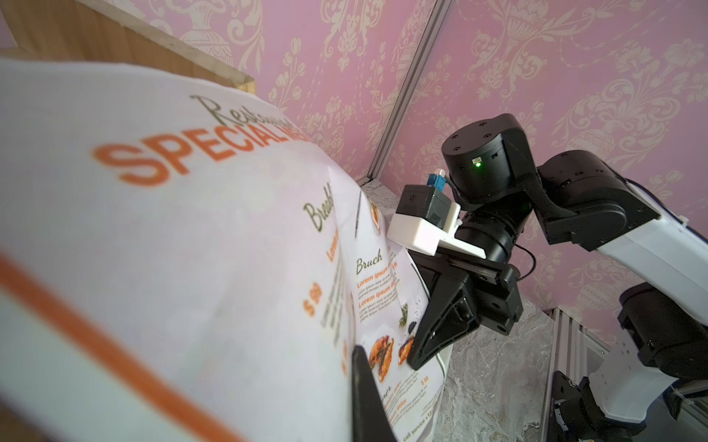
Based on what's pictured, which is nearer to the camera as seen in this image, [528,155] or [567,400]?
[528,155]

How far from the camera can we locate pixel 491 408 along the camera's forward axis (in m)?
0.524

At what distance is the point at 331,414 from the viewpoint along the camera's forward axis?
0.200 feet

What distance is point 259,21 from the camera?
0.345 m

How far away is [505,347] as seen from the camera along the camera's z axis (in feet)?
2.066

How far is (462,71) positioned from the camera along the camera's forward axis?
687 mm

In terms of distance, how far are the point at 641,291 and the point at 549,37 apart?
527 millimetres

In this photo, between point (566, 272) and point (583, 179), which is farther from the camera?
point (566, 272)

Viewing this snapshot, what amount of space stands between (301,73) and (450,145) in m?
0.324

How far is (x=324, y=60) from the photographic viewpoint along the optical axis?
1.555 ft

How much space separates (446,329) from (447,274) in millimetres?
52

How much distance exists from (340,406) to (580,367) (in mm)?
905

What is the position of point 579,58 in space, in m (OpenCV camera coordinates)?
(0.503, -0.329, 0.542)

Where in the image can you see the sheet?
(191, 248)

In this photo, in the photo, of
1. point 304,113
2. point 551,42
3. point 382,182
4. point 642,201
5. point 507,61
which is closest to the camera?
point 642,201

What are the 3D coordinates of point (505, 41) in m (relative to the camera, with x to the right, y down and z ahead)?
(0.379, -0.405, 0.608)

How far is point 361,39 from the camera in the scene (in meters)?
0.514

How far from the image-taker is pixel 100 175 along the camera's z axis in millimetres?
45
